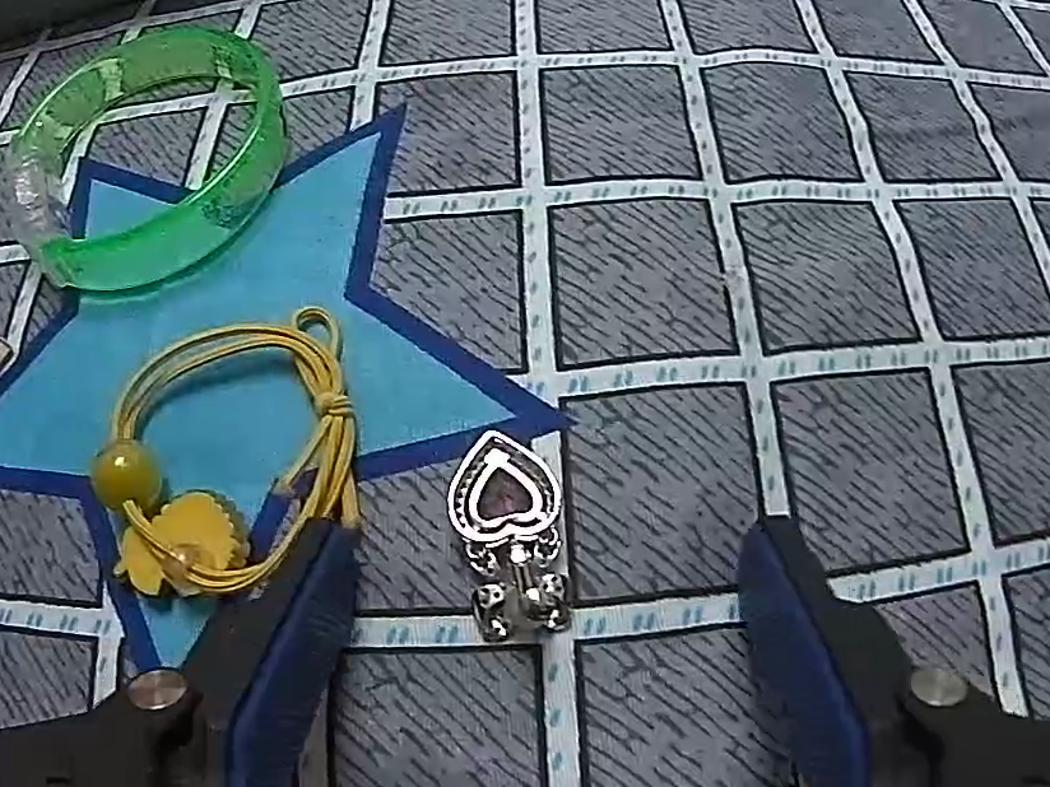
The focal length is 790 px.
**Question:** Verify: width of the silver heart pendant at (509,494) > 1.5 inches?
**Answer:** No

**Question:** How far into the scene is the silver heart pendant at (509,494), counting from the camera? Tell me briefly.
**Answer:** The distance between the lens and the silver heart pendant at (509,494) is 12.8 centimeters.

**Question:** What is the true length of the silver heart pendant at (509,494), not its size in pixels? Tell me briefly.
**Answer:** At its longest, the silver heart pendant at (509,494) measures roughly 3.5 centimeters.

